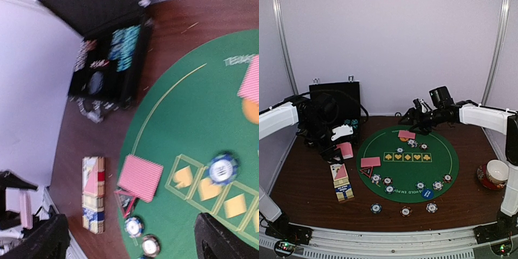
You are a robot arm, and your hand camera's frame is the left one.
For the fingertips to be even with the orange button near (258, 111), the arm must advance 5 in.
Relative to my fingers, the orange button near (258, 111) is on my right.
